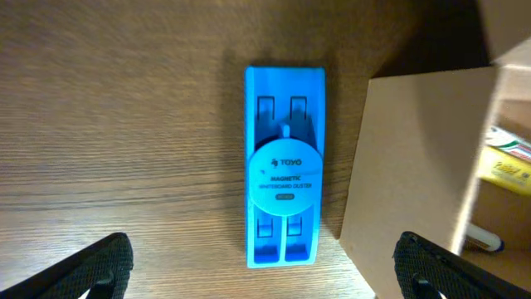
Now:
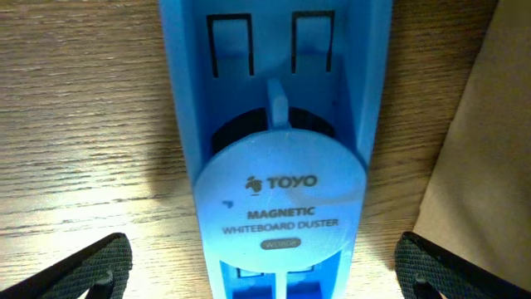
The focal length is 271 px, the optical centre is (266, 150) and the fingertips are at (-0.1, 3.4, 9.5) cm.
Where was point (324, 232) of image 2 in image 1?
[305, 191]
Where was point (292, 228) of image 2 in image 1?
[290, 187]
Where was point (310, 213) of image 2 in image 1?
[299, 179]
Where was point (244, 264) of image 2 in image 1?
[267, 208]
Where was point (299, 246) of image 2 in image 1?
[294, 199]
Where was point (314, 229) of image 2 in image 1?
[300, 189]
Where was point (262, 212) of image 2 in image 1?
[277, 177]
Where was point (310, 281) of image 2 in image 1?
[300, 243]
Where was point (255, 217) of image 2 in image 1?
[274, 180]
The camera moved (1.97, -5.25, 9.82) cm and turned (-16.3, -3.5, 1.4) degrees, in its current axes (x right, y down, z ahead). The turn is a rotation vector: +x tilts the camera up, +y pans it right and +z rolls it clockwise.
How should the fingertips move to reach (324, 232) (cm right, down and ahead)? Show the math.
Match in image 1: (305, 191)
Lens distortion: small
With the camera's turn undone = (305, 191) rotated by (16.3, 3.5, -1.4) degrees = (322, 112)
Shift in y = 112 − 232 = -120 px
Pixels from centre = 112 − 150 = -38 px
Depth = (focal length × move down − pixels from centre × move ahead) ÷ shift = (271 × (-5.25) − (-38) × 9.82) ÷ (-120) = (-1422.75 − (-373.16)) ÷ (-120) = -1049.59 ÷ (-120) = 8.7 cm
Right of the camera = (x − centre x) × depth ÷ focal length = (324 − 266) × 8.7 ÷ 271 = 1.9 cm
Down from the camera = (y − centre y) × depth ÷ focal length = (232 − 150) × 8.7 ÷ 271 = 2.6 cm
From the fingertips = (right, down, depth) − fingertips = (1.9, 2.6, 8.7) − (-0.1, 3.4, 9.5) = (2.0, -0.8, -0.8) cm
Would the fingertips close on that exact spot? yes
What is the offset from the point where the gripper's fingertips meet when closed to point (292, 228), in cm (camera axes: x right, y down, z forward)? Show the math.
Match in image 1: (290, 187)
Lens distortion: small
With the camera's turn undone = (290, 187) rotated by (16.3, 3.5, -1.4) degrees = (307, 109)
Shift in y = 109 − 228 = -119 px
Pixels from centre = 109 − 150 = -41 px
Depth = (focal length × move down − pixels from centre × move ahead) ÷ shift = (271 × (-5.25) − (-41) × 9.82) ÷ (-119) = (-1422.75 − (-402.62)) ÷ (-119) = -1020.13 ÷ (-119) = 8.6 cm
Right of the camera = (x − centre x) × depth ÷ focal length = (292 − 266) × 8.6 ÷ 271 = 0.8 cm
Down from the camera = (y − centre y) × depth ÷ focal length = (228 − 150) × 8.6 ÷ 271 = 2.5 cm
From the fingertips = (right, down, depth) − fingertips = (0.8, 2.5, 8.6) − (-0.1, 3.4, 9.5) = (0.9, -0.9, -0.9) cm
Would the fingertips close on that exact spot? maybe
